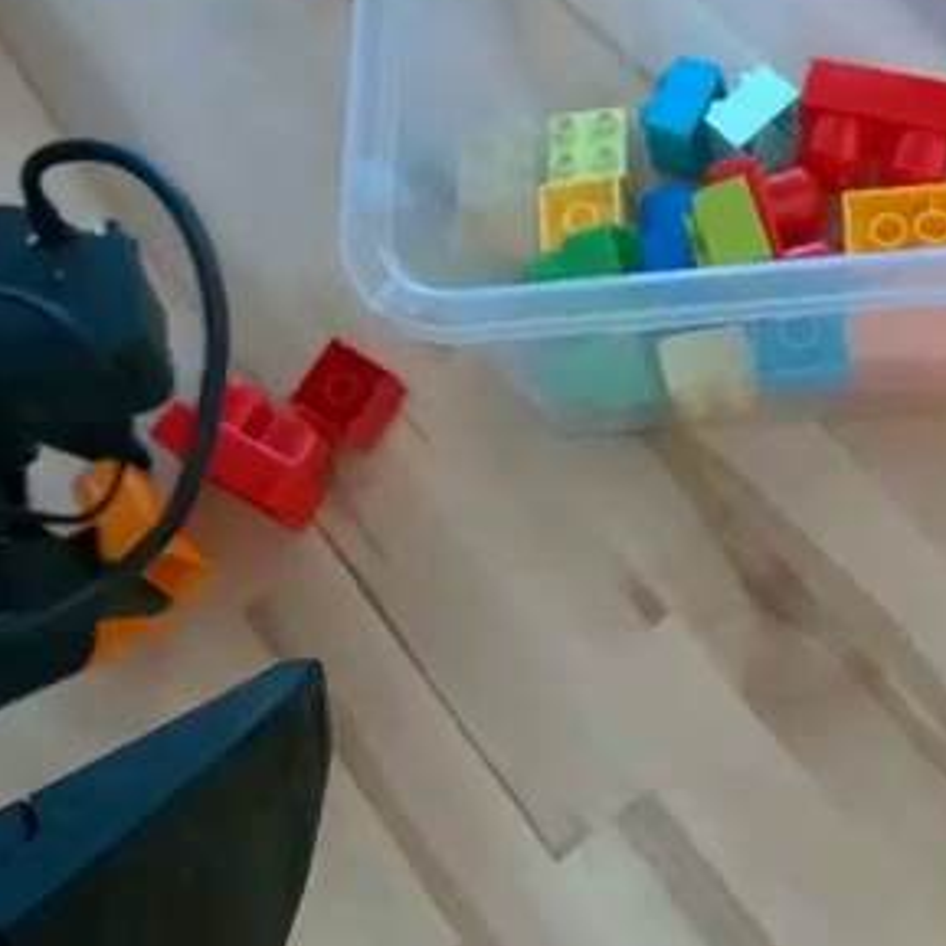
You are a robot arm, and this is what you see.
Q1. After rotating the picture a whole turn, is the small blue block @ [689, 86] on the left or right of the red studded block @ [351, 394]?
[A] right
[B] left
A1. [A]

Q2. Using column numbers that increase to the right, is the column of the small blue block @ [689, 86] the bigger number compared with the red studded block @ [351, 394]?
[A] no
[B] yes
A2. [B]

